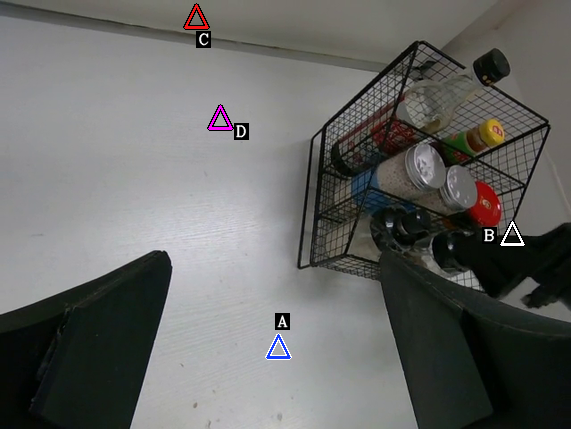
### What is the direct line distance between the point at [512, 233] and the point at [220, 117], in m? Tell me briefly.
Straight line: 0.610 m.

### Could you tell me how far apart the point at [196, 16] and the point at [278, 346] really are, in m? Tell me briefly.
roughly 0.482 m

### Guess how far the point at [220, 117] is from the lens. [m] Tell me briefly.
Roughly 0.511 m from the viewpoint.

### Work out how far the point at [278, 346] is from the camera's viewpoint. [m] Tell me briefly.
Roughly 0.457 m.

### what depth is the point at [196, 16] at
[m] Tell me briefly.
Looks like 0.508 m.

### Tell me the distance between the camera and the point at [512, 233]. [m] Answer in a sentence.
The point at [512, 233] sits about 0.699 m away.

